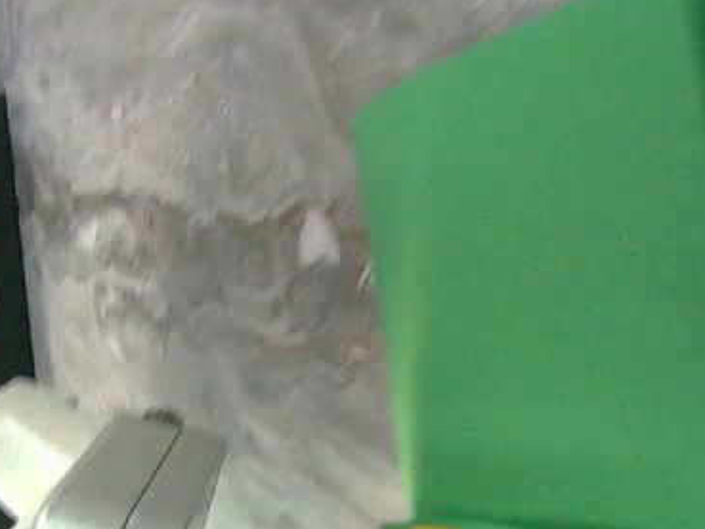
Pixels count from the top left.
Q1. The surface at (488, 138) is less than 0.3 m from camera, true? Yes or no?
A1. Yes.

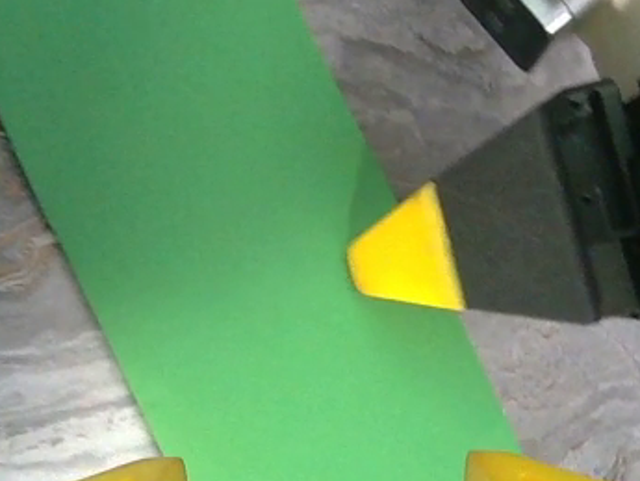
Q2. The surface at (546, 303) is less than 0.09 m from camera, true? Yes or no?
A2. No.

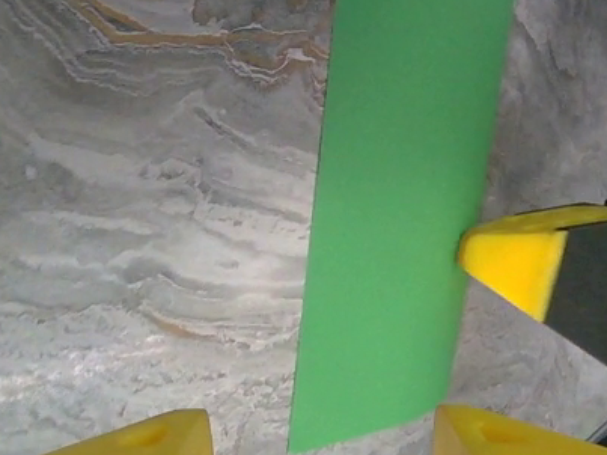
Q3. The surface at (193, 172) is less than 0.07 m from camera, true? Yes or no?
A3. No.

